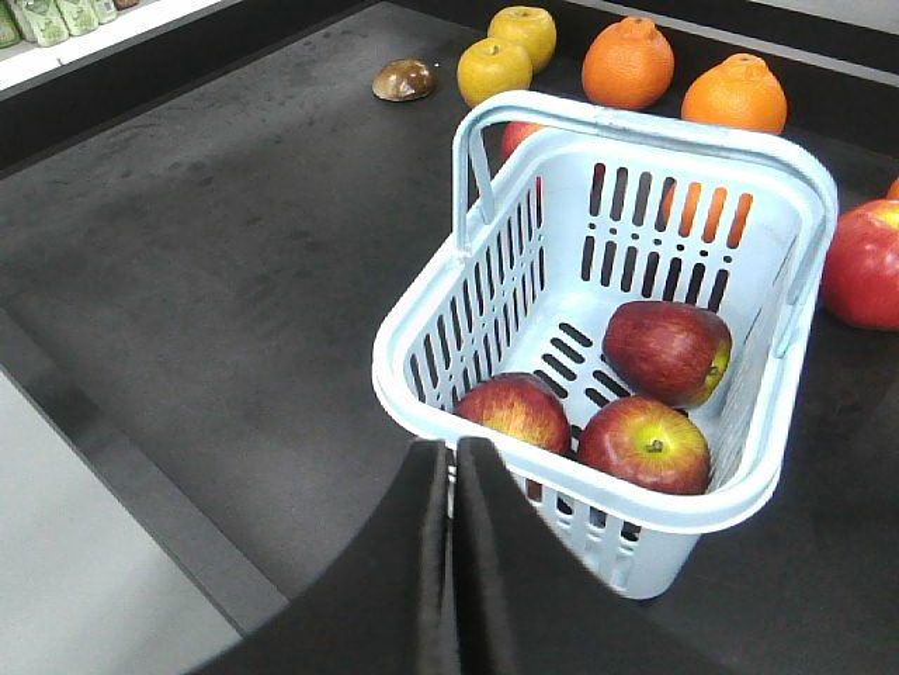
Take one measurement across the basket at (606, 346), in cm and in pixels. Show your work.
True span: about 19.8 cm
Edges: (398, 301), (797, 388)
Span in the image = sqrt((797 - 398)^2 + (388 - 301)^2) = 408 px
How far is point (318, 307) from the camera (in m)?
0.592
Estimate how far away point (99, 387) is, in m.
0.538
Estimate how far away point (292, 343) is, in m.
0.564
